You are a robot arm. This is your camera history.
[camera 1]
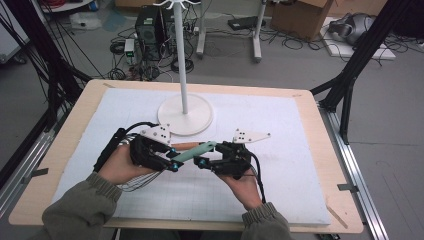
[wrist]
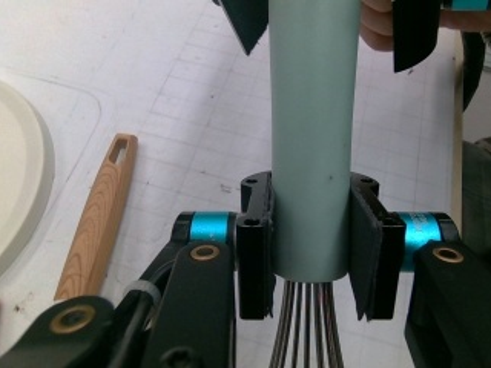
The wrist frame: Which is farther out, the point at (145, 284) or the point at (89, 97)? The point at (89, 97).
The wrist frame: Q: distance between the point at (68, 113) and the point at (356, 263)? ~10.4 inches.
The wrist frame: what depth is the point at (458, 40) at ~11.9 inches.
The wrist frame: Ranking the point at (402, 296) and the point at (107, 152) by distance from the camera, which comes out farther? The point at (107, 152).
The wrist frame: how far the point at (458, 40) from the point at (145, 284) ~14.2 inches.
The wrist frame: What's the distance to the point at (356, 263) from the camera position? ~3.3 inches.
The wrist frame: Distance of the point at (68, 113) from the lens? ~10.8 inches.
